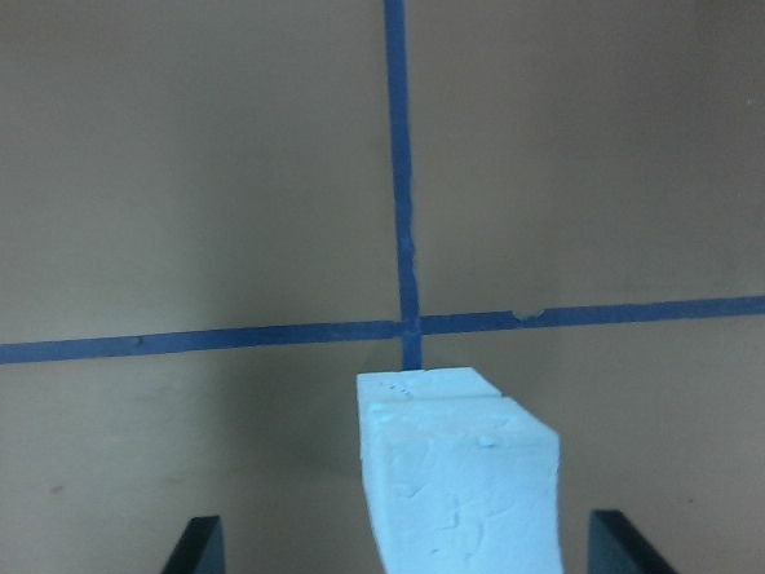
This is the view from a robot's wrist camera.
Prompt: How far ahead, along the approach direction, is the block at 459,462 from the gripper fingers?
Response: Estimated 1.5 in.

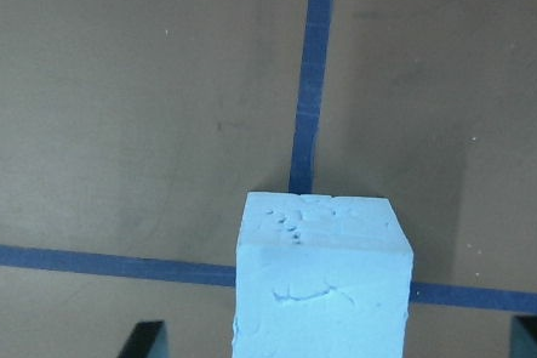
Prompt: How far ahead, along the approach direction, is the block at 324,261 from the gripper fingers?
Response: Estimated 1.1 in.

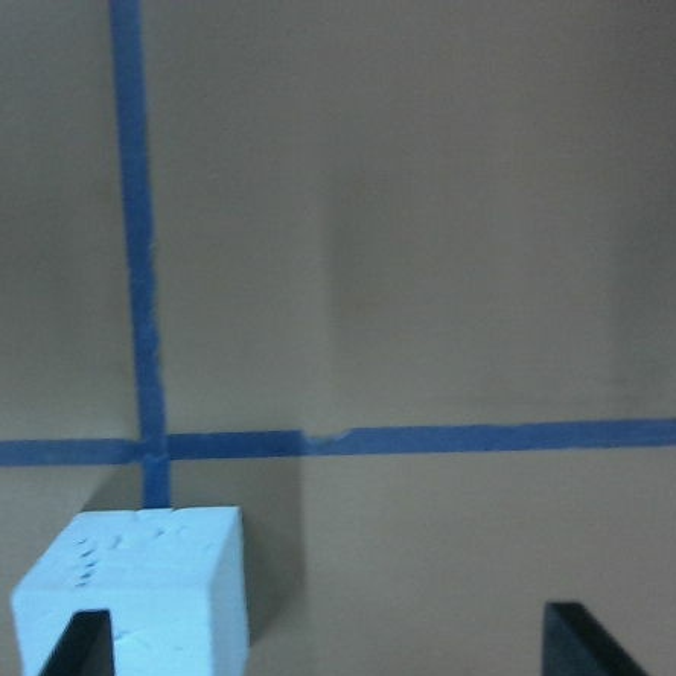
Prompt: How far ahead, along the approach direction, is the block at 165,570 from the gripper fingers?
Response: Estimated 2.1 in.

